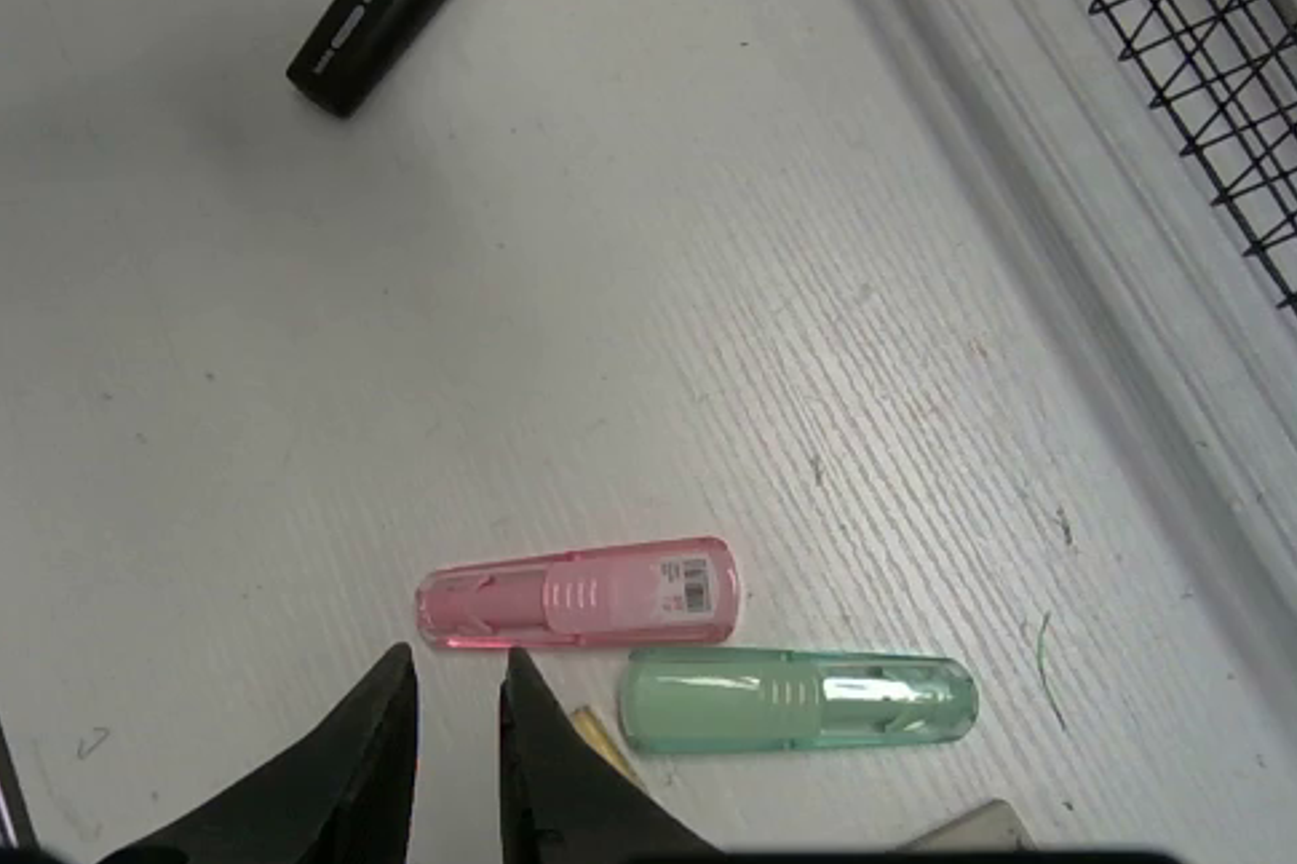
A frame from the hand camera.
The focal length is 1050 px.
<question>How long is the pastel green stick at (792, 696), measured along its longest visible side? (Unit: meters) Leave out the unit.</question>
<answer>0.09</answer>
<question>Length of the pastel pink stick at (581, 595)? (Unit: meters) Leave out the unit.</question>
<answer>0.09</answer>
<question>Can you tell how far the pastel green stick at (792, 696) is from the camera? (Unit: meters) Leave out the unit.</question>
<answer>0.25</answer>
